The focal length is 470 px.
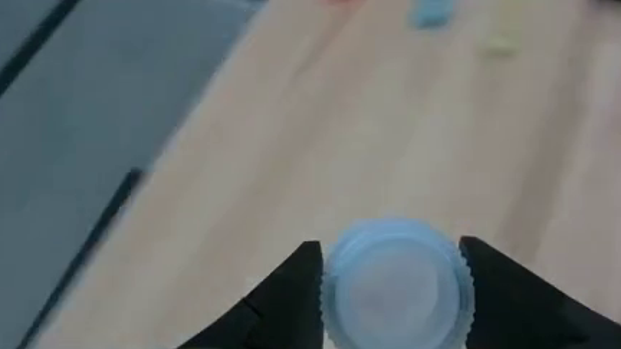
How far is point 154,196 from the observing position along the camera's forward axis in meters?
0.264

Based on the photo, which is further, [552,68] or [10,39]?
[10,39]

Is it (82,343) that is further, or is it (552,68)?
(552,68)

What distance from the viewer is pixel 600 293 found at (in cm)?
33.8

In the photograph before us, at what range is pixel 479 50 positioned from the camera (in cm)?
27.2

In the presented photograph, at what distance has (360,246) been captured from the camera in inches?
3.57

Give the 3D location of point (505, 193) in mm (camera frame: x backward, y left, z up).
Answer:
(-235, -101, -10)

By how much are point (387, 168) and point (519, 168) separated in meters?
0.070

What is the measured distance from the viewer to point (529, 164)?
240 mm

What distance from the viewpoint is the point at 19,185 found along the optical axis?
3.985 ft

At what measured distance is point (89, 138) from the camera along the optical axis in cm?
124.0

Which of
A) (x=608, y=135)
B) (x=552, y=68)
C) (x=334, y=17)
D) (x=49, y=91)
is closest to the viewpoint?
(x=552, y=68)

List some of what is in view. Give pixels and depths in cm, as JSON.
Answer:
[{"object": "small pale bluish bottle", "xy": [396, 296], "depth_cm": 8.9}]

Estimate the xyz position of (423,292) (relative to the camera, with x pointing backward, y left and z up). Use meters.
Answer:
(-0.089, -0.022, -0.023)

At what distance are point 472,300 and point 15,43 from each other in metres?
1.644

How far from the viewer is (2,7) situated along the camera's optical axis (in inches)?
58.20

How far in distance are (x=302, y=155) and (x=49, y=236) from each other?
3.552ft
